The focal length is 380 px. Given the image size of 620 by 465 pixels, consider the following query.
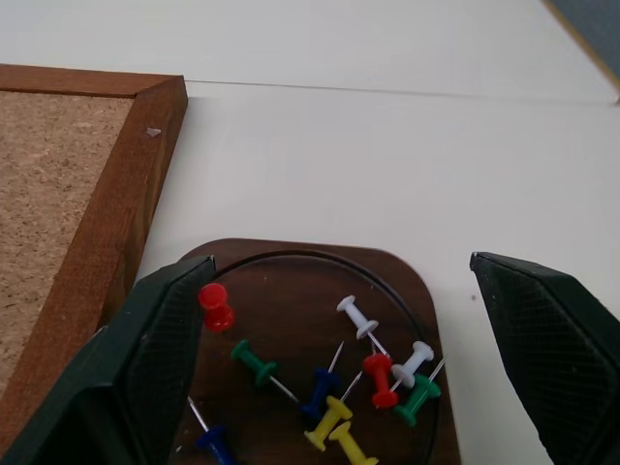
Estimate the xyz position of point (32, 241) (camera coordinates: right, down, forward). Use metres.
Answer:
(-0.094, 0.003, 0.130)

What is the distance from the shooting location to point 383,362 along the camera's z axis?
11.8 centimetres

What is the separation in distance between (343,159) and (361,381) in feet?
0.34

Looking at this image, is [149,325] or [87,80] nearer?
[149,325]

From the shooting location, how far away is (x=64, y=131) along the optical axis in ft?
0.53

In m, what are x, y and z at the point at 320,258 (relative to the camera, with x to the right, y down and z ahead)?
(0.005, 0.009, 0.141)

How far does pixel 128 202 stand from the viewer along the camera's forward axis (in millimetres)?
139

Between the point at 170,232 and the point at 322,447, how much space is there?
0.09m

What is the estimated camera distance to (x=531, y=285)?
7.6 centimetres

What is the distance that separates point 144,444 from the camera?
0.06 m

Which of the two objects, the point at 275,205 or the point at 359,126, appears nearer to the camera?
the point at 275,205

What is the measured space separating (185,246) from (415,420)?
0.10 metres

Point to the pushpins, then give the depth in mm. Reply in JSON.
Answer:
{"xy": [334, 383], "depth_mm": 116}

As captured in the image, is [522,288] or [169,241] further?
[169,241]

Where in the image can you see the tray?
(292,282)

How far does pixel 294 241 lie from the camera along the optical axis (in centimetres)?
15.4

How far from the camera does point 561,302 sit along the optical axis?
68 mm

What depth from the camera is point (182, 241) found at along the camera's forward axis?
5.74 inches
